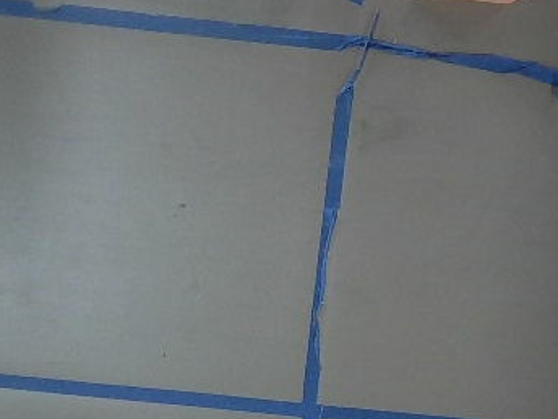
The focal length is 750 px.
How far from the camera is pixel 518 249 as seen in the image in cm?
46.8

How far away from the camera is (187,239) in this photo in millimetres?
484

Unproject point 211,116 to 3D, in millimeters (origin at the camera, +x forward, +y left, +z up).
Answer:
(469, 41, 57)

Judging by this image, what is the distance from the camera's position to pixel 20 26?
0.468 metres

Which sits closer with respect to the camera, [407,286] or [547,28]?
[547,28]

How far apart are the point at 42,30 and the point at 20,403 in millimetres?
242

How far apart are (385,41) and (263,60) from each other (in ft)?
0.244

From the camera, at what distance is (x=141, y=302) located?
1.618ft

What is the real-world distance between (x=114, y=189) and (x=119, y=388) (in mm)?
133

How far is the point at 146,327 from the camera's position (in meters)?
0.496

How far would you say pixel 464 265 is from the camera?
0.473 m

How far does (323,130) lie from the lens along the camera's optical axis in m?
0.465

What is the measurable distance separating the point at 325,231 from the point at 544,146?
14.6 centimetres

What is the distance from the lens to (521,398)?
0.485m

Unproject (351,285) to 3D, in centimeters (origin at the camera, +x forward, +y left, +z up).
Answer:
(48.1, -4.6, -4.8)

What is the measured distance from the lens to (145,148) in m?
0.475

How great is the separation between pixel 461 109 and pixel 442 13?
0.058m

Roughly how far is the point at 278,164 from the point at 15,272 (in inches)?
7.18

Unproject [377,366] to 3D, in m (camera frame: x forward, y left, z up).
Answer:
(0.489, -0.064, -0.103)

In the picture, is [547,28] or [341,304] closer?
[547,28]
